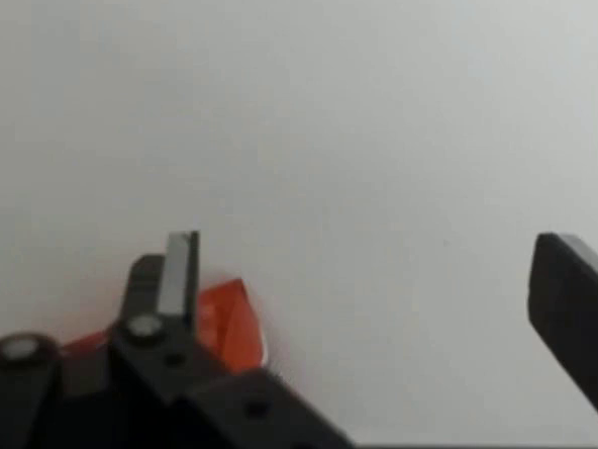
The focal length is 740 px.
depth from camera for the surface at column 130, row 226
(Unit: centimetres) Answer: 24.3 centimetres.
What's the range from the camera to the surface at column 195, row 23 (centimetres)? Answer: 21.9 centimetres from the camera.
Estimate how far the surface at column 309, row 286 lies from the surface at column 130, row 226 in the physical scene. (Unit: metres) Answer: They're about 0.063 metres apart.
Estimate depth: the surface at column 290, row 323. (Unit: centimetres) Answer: 25.6 centimetres.
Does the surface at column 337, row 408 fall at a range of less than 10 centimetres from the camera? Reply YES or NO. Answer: NO
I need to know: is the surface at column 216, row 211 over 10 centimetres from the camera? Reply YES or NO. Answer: YES
